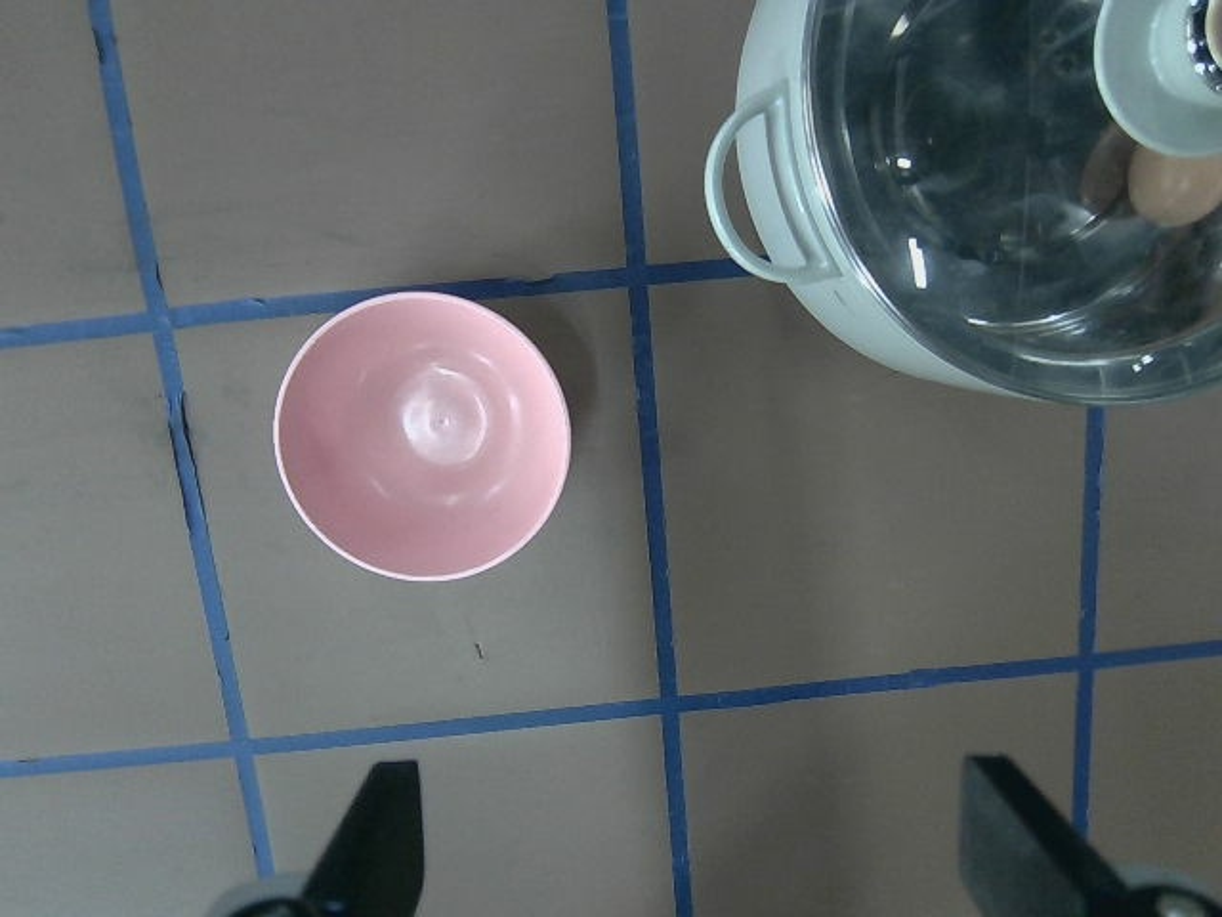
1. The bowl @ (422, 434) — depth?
17.7 in.
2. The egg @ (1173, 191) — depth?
14.9 in.
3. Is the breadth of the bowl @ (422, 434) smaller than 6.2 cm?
No.
